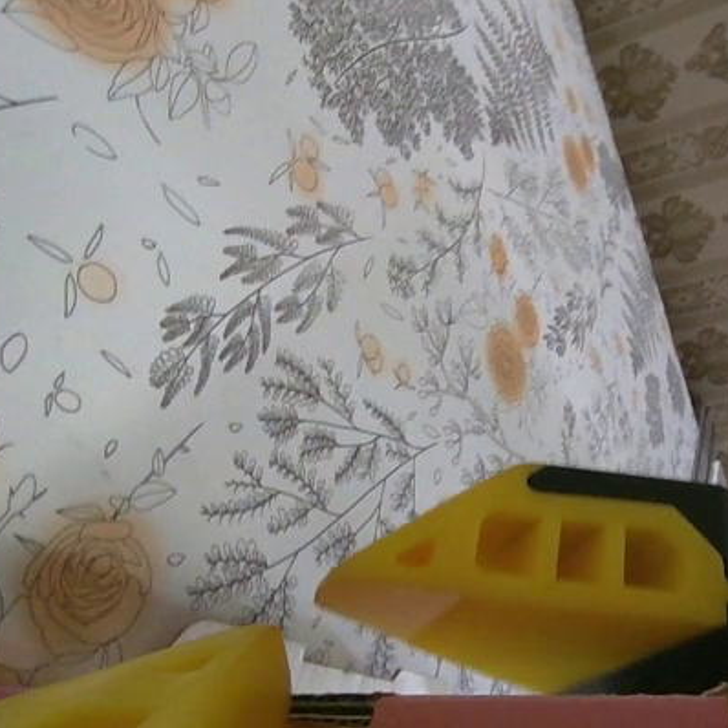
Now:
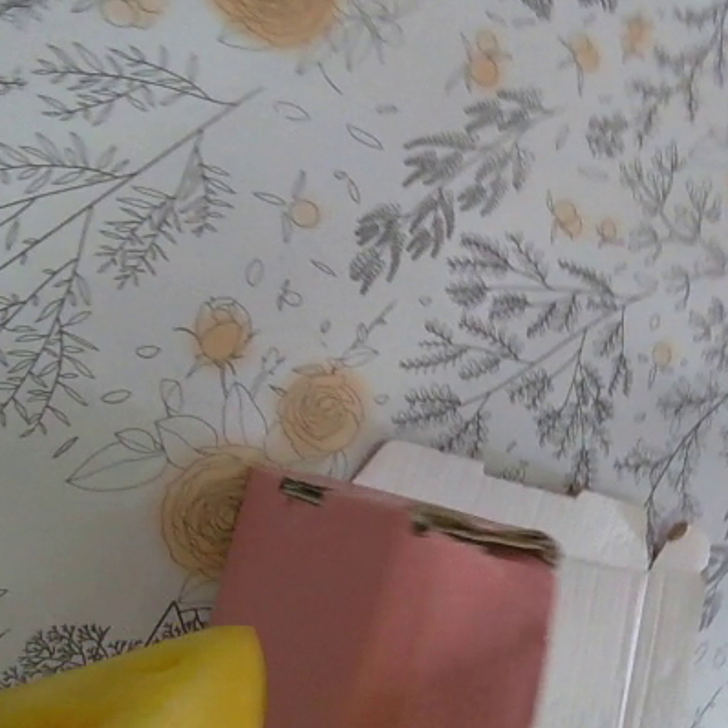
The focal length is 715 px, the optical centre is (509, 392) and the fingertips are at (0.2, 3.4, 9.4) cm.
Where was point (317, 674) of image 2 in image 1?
out of view
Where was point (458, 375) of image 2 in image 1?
[266, 528]
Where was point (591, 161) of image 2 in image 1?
[390, 298]
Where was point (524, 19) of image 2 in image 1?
[341, 137]
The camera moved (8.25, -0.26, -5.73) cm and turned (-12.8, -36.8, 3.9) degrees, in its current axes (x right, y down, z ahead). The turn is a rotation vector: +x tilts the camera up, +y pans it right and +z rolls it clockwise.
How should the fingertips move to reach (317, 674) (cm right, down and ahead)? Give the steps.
Same point in image 1: out of view, so can't triangulate
Depth ≈ 11.3 cm
Right of the camera = (x - centre x) · depth / focal length = (317 - 509) · 11.3 / 715 = -3.0 cm
Down from the camera = (y - centre y) · depth / focal length = (674 - 392) · 11.3 / 715 = 4.5 cm
Offset = (right, down, depth) - fingertips = (-3.0, 4.5, 11.3) - (0.2, 3.4, 9.4) = (-3.2, 1.1, 1.9) cm
Between the fingers? maybe
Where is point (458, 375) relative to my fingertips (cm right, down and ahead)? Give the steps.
Same point in image 1: (266, 528)
Lens distortion: small
With the camera's turn undone = (266, 528) rotated by (12.8, 36.8, -3.9) degrees = (748, 361)
Shift in x = 748 - 458 = 290 px
Pixels from centre = 748 - 509 = 239 px
Depth = (focal length · move right - pixels from centre · move ahead) / shift = (715 · 8.25 - 239 · (-5.73)) / 290 = (5898.75 - (-1369.47)) / 290 = 7268.22 / 290 = 25.1 cm
Right of the camera = (x - centre x) · depth / focal length = (458 - 509) · 25.1 / 715 = -1.8 cm
Down from the camera = (y - centre y) · depth / focal length = (375 - 392) · 25.1 / 715 = -0.6 cm
Offset = (right, down, depth) - fingertips = (-1.8, -0.6, 25.1) - (0.2, 3.4, 9.4) = (-2.0, -4.0, 15.7) cm
Between the fingers? no
